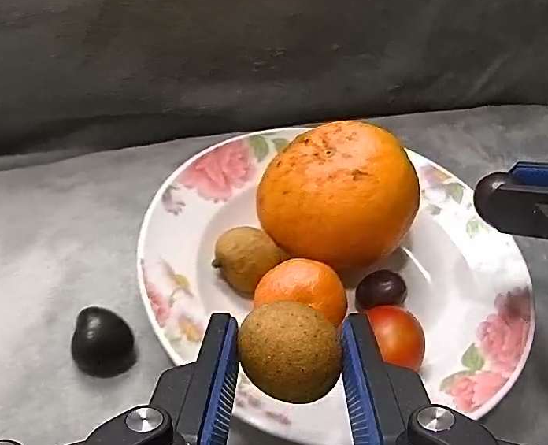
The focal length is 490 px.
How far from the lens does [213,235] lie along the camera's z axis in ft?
0.735

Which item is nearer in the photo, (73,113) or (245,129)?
(73,113)

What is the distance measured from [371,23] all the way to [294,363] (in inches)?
10.10

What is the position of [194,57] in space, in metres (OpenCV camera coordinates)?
(-0.046, -0.095, 0.265)

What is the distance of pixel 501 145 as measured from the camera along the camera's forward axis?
1.125 ft

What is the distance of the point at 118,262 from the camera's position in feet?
0.725

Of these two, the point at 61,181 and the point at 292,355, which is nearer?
the point at 292,355

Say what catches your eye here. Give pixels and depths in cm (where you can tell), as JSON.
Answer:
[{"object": "round brown fruit", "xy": [290, 351], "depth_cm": 11.0}, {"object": "small mandarin", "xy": [300, 291]}, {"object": "dark small fruit", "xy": [383, 288], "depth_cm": 20.7}, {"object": "red tomato", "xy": [396, 335], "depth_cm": 17.9}, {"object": "floral plate", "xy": [497, 334], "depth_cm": 19.2}]

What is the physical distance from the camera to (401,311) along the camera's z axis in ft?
0.620

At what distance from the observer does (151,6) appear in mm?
229

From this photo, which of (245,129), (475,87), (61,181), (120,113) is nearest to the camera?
(61,181)

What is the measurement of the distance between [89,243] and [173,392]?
0.509 ft

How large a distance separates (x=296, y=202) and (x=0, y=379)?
14.6 centimetres

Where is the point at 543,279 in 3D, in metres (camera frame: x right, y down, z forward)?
(0.155, 0.035, 0.248)

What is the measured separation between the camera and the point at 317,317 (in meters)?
0.118

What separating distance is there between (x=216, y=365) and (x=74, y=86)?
0.204 meters

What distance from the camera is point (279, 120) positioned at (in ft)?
1.060

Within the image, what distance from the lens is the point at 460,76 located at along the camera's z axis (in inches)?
14.03
